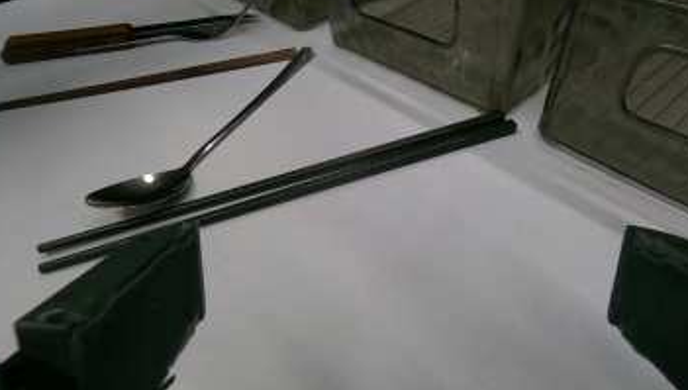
distance from the fork near (x=124, y=32) to the point at (x=561, y=16) is roughly 12.6 in
Seen from the camera, the fork near (x=124, y=32) lies at a depth of 13.8 in.
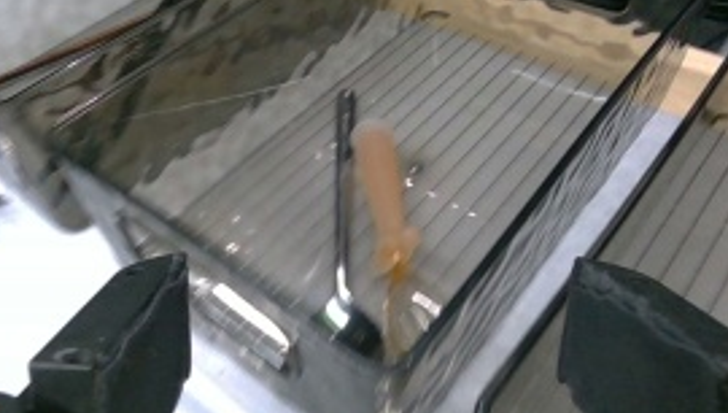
distance from the point at (x=432, y=395) to the metal utensil near (x=346, y=214) is roughly 4.1 in
Seen from the camera, the metal utensil near (x=346, y=214) lies at a depth of 10.8 in.
